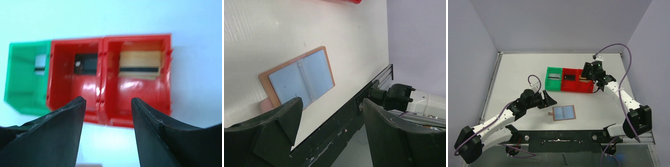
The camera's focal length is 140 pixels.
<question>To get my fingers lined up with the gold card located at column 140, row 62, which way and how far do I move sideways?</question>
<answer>70 millimeters right</answer>
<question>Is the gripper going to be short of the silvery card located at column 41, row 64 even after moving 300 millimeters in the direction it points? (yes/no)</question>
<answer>No</answer>
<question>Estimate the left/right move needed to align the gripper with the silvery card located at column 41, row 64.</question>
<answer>190 millimeters left</answer>
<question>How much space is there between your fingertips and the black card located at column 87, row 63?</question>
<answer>210 millimeters</answer>
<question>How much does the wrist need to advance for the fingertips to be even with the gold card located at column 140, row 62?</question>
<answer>148 millimeters</answer>
